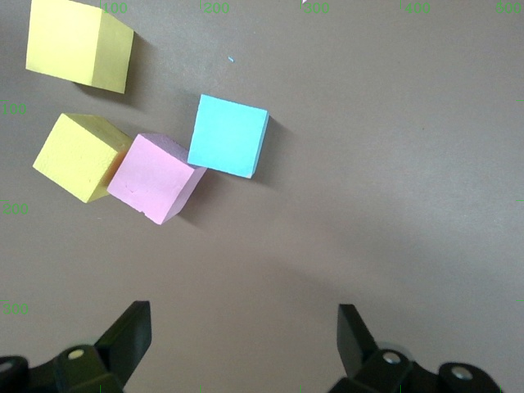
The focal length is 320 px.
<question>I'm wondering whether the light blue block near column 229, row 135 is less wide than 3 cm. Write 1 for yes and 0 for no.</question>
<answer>0</answer>
